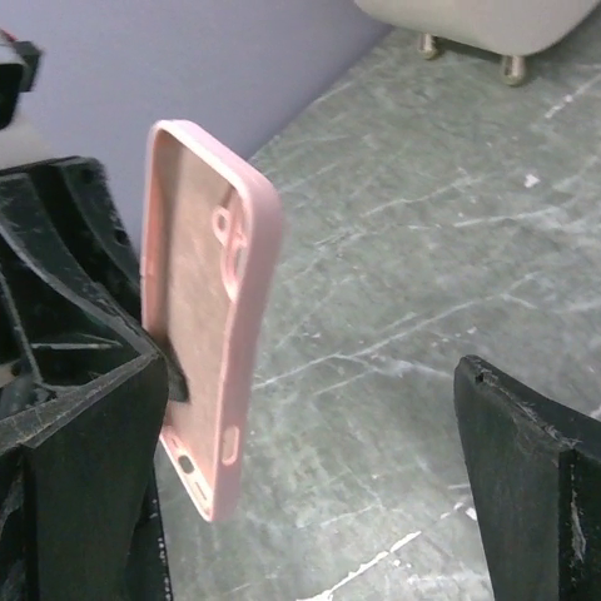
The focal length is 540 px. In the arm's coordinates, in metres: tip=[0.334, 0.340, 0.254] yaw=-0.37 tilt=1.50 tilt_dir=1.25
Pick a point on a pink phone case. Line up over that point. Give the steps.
Pink phone case: pixel (213, 203)
Spot straight below the gripper: (548, 531)
Gap right in the picture ≈ -0.026 m
Gap up in the picture ≈ 0.058 m
Picture right, in the arm's axes = (cos(yaw), sin(yaw)) = (cos(-0.37), sin(-0.37)) = (0.932, -0.362)
Picture up, in the arm's axes = (-sin(yaw), cos(yaw)) = (0.362, 0.932)
Move = gap right · picture right + gap up · picture up = -0.026 · (0.932, -0.362) + 0.058 · (0.362, 0.932) = (-0.003, 0.063) m
Goal = tip + move = (0.334, 0.340) + (-0.003, 0.063) = (0.331, 0.403) m
Distance to move = √((-0.003)² + 0.063²) = 0.063 m
Lined up already (within 0.02 m)? 0.063 ≥ 0.02, so no
